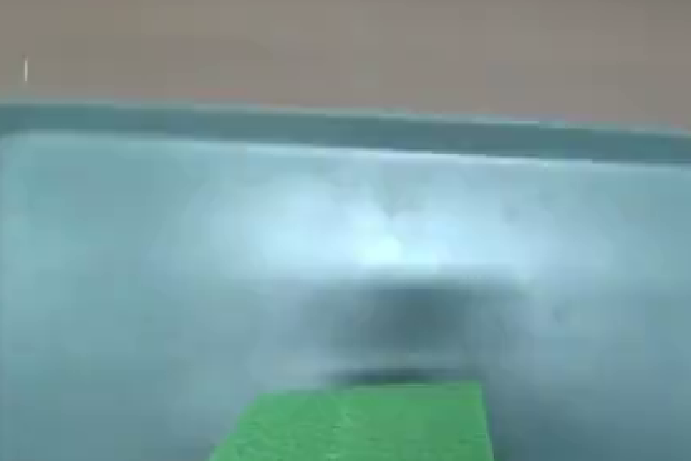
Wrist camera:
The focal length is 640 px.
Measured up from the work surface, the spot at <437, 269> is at 0.0 cm.
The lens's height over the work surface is 25.2 cm.
